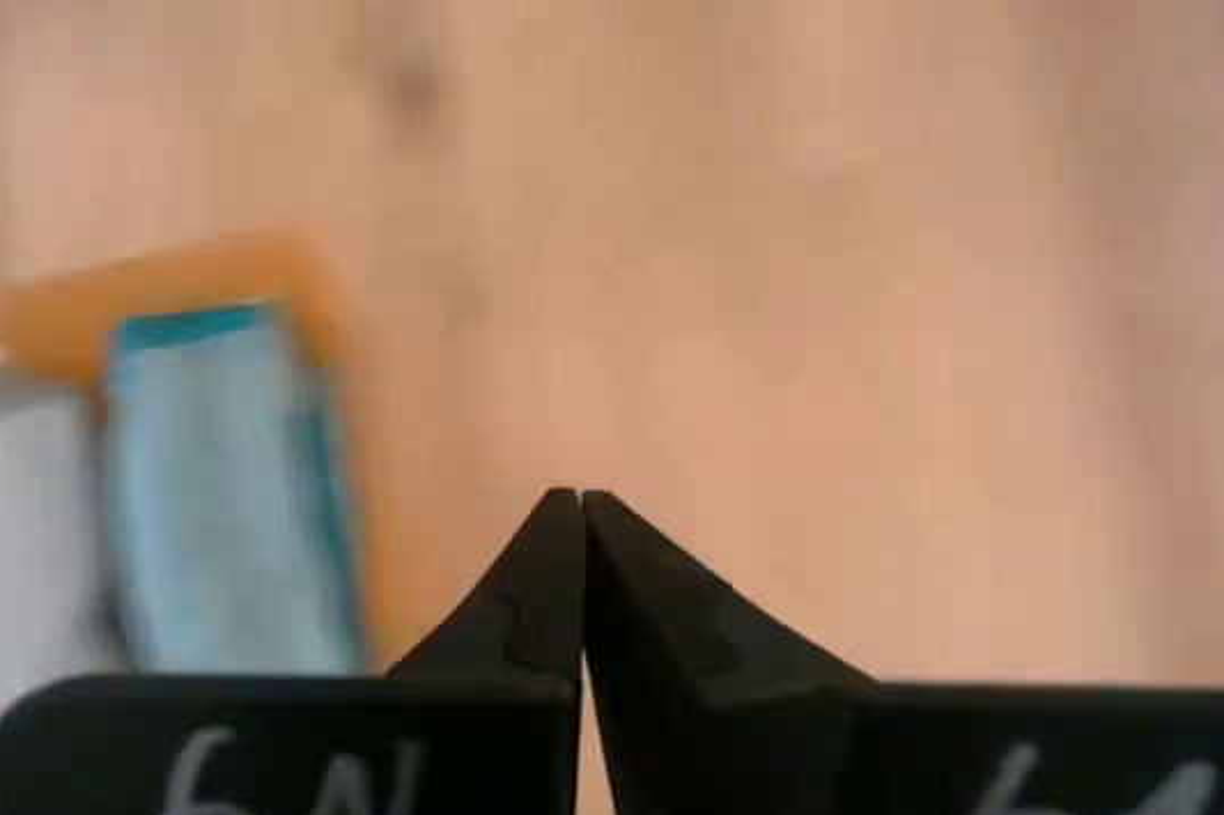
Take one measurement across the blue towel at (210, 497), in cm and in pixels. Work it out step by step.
True size ≈ 7.0 cm
Edges: (115, 506), (337, 486)
Apparent size = √((337 - 115)² + (506 - 486)²) = 223 px
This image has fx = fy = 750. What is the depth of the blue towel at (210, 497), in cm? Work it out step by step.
Depth = focal length · true size / apparent size = 750 · 7.0 / 223 = 23.5 cm
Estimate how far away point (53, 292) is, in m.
0.252
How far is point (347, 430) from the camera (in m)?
0.280
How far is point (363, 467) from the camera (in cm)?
28.2
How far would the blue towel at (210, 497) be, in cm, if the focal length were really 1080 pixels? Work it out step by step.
Depth = focal length · true size / apparent size = 1080 · 7.0 / 223 = 33.9 cm
